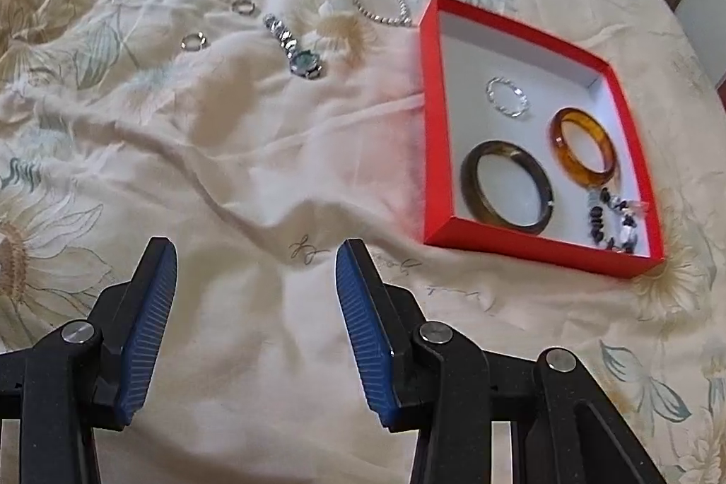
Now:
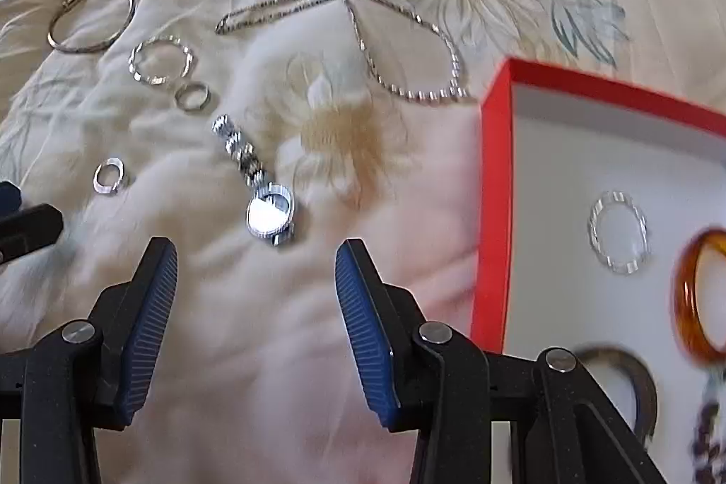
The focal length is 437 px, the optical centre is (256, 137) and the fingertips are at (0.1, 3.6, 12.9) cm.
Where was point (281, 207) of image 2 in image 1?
[309, 60]
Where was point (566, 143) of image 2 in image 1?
[471, 51]
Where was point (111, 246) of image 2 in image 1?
[207, 69]
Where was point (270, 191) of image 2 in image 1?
[302, 52]
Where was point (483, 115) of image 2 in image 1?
[420, 30]
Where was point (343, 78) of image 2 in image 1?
[339, 3]
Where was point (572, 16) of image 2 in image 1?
out of view
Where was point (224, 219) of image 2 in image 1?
[275, 64]
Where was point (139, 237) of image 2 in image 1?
[225, 68]
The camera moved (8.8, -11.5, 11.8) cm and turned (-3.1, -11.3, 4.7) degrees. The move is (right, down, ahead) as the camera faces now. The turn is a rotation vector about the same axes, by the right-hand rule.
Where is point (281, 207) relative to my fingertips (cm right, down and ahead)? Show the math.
Same point in image 1: (309, 60)
Lens distortion: small
Corrected for the turn = (309, 60) rotated by (3.1, 11.3, -4.7) degrees = (393, 23)
Parallax in y = 23 - 207 = -184 px
Pixels from centre = 23 - 137 = -114 px
Depth = (focal length * move down - pixels from centre * move ahead) / parallax = (437 * (-11.5) - (-114) * 11.8) / (-184) = (-5025.5 - (-1345.2)) / (-184) = -3680.3 / (-184) = 20.0 cm
Right of the camera = (x - centre x) * depth / focal length = (281 - 256) * 20.0 / 437 = 1.1 cm
Down from the camera = (y - centre y) * depth / focal length = (207 - 137) * 20.0 / 437 = 3.2 cm
Offset = (right, down, depth) - fingertips = (1.1, 3.2, 20.0) - (0.1, 3.6, 12.9) = (1.0, -0.4, 7.1) cm
Would closing now pinch that exact spot? no
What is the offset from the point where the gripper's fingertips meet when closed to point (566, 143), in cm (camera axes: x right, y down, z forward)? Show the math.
Same point in image 1: (471, 51)
Lens distortion: too large to triangulate
Estimated depth ~ 18.0 cm
Right of the camera ~ 15.7 cm
Down from the camera ~ 0.3 cm
Offset = (right, down, depth) - fingertips = (15.7, 0.3, 18.0) - (0.1, 3.6, 12.9) = (15.6, -3.3, 5.1) cm
Would closing now pinch that exact spot? no
